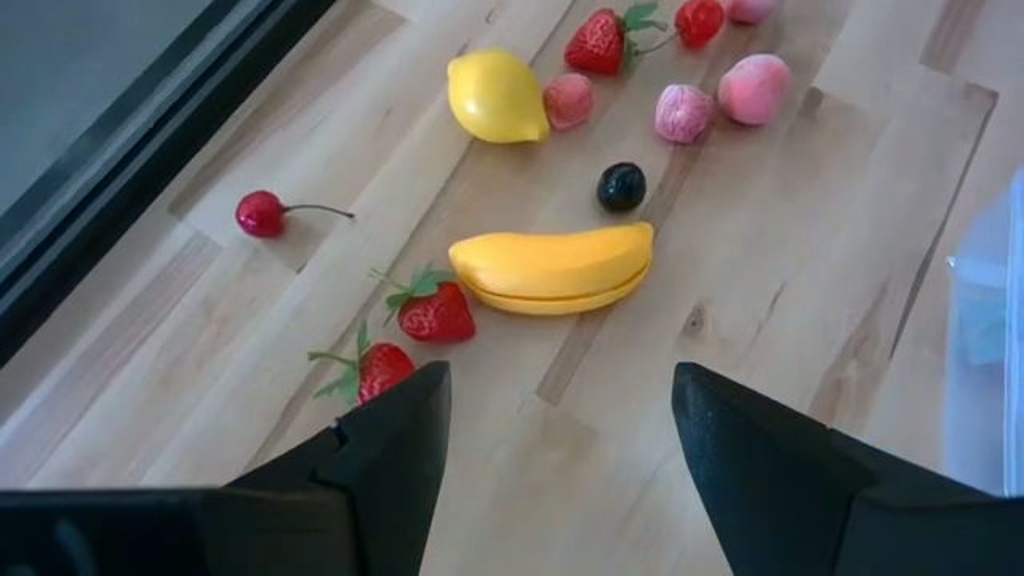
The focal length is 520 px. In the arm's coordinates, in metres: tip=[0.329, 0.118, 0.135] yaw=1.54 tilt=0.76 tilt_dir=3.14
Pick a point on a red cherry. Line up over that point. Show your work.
Red cherry: pixel (261, 210)
Spot straight below the gripper: (550, 452)
Gap right in the picture ~ -0.139 m
Gap up in the picture ~ 0.112 m
Picture right, in the arm's axes = (cos(yaw), sin(yaw)) = (cos(1.54), sin(1.54)) = (0.031, 1.000)
Picture up, in the arm's axes = (-sin(yaw), cos(yaw)) = (-1.000, 0.031)
Move = gap right * picture right + gap up * picture up = -0.139 * (0.031, 1.000) + 0.112 * (-1.000, 0.031) = (-0.116, -0.136) m
Goal = tip + move = (0.329, 0.118) + (-0.116, -0.136) = (0.213, -0.018) m
Distance to move = sqrt((-0.116)**2 + (-0.136)**2) = 0.179 m
Already lined up (within 0.02 m)? 0.179 >= 0.02, so no
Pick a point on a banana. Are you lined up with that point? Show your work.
Banana: pixel (541, 274)
Spot straight below the gripper: (550, 452)
Gap right in the picture ~ -0.002 m
Gap up in the picture ~ 0.070 m
Picture right, in the arm's axes = (cos(yaw), sin(yaw)) = (cos(1.54), sin(1.54)) = (0.031, 1.000)
Picture up, in the arm's axes = (-sin(yaw), cos(yaw)) = (-1.000, 0.031)
Move = gap right * picture right + gap up * picture up = -0.002 * (0.031, 1.000) + 0.070 * (-1.000, 0.031) = (-0.070, 0.000) m
Goal = tip + move = (0.329, 0.118) + (-0.070, 0.000) = (0.259, 0.118) m
Distance to move = sqrt((-0.070)**2 + 0.000**2) = 0.070 m
Lined up (within 0.02 m)? 0.070 >= 0.02, so no
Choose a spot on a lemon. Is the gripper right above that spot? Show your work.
Lemon: pixel (496, 101)
Spot straight below the gripper: (550, 452)
Gap right in the picture ~ -0.022 m
Gap up in the picture ~ 0.157 m
Picture right, in the arm's axes = (cos(yaw), sin(yaw)) = (cos(1.54), sin(1.54)) = (0.031, 1.000)
Picture up, in the arm's axes = (-sin(yaw), cos(yaw)) = (-1.000, 0.031)
Move = gap right * picture right + gap up * picture up = -0.022 * (0.031, 1.000) + 0.157 * (-1.000, 0.031) = (-0.158, -0.017) m
Goal = tip + move = (0.329, 0.118) + (-0.158, -0.017) = (0.171, 0.101) m
Distance to move = sqrt((-0.158)**2 + (-0.017)**2) = 0.159 m
Lined up (within 0.02 m)? 0.159 >= 0.02, so no
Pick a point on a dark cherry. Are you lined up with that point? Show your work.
Dark cherry: pixel (624, 181)
Spot straight below the gripper: (550, 452)
Gap right in the picture ~ 0.039 m
Gap up in the picture ~ 0.120 m
Picture right, in the arm's axes = (cos(yaw), sin(yaw)) = (cos(1.54), sin(1.54)) = (0.031, 1.000)
Picture up, in the arm's axes = (-sin(yaw), cos(yaw)) = (-1.000, 0.031)
Move = gap right * picture right + gap up * picture up = 0.039 * (0.031, 1.000) + 0.120 * (-1.000, 0.031) = (-0.119, 0.043) m
Goal = tip + move = (0.329, 0.118) + (-0.119, 0.043) = (0.210, 0.161) m
Distance to move = sqrt((-0.119)**2 + 0.043**2) = 0.127 m
Lined up (within 0.02 m)? 0.127 >= 0.02, so no
